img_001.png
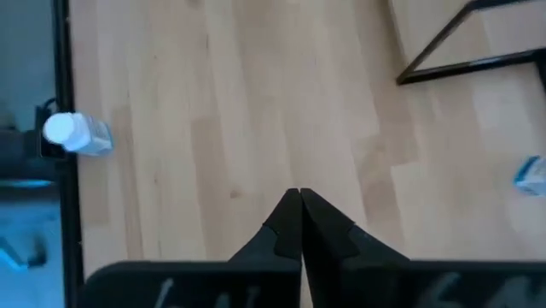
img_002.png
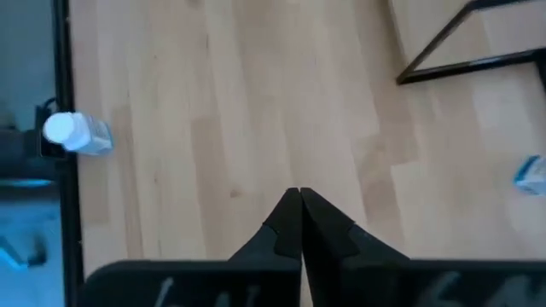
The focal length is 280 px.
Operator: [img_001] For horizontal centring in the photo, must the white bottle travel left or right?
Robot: Right.
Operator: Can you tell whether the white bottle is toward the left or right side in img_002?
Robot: Left.
